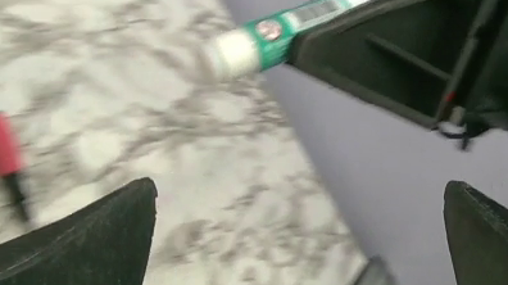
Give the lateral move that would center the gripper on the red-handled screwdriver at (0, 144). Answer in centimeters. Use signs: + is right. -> -26.3
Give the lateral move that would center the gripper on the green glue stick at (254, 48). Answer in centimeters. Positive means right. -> -1.8
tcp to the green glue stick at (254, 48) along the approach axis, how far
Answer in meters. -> 0.058
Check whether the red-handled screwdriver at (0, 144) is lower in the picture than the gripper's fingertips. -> no
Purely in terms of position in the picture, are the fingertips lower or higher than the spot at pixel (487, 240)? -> higher
